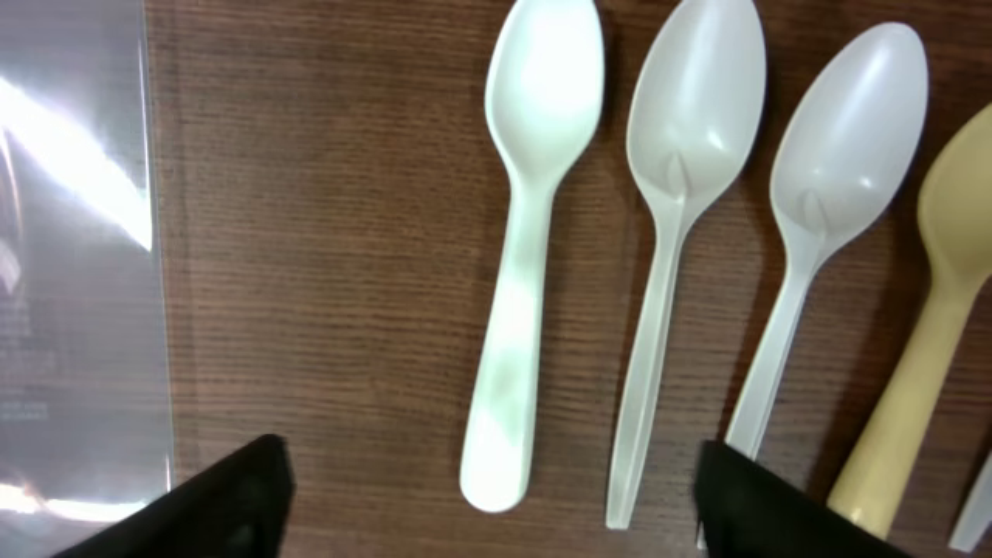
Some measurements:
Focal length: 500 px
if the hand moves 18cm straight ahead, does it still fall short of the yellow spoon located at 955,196 no
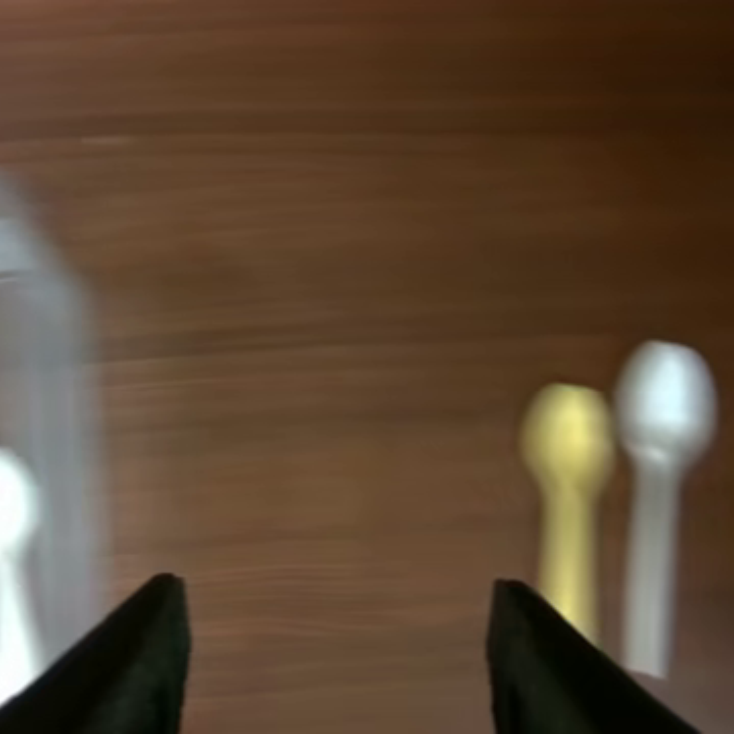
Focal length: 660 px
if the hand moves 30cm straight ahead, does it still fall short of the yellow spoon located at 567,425 no
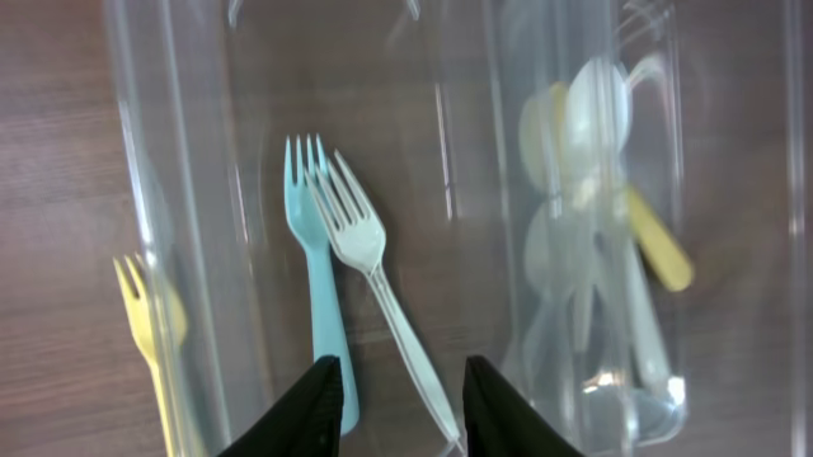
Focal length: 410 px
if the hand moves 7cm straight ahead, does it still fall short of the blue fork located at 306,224 yes
